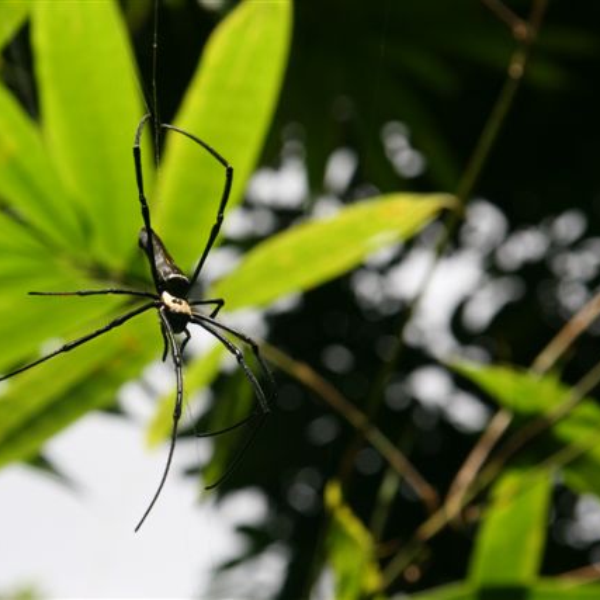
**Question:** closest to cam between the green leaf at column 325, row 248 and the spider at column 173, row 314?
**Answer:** The spider

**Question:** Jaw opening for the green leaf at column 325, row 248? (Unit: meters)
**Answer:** 0.025 m

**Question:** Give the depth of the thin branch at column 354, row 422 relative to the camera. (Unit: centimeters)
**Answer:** 62.4 cm

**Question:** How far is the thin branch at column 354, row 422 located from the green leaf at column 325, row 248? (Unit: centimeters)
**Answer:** 7.7 cm

